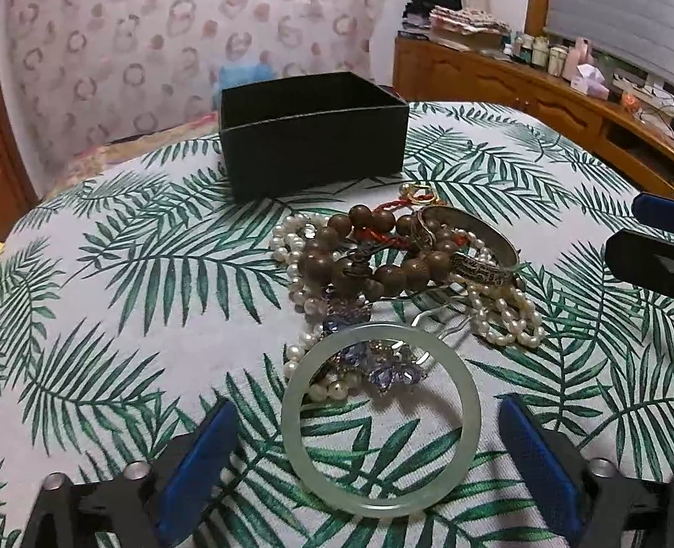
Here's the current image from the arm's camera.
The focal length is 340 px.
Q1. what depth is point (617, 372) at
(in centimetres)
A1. 13 centimetres.

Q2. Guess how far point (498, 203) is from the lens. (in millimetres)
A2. 225 millimetres.

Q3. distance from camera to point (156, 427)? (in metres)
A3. 0.12 metres.

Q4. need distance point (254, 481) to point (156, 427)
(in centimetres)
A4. 5 centimetres.

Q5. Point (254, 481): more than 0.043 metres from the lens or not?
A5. Yes.

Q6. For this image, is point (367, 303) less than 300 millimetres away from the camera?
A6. Yes.

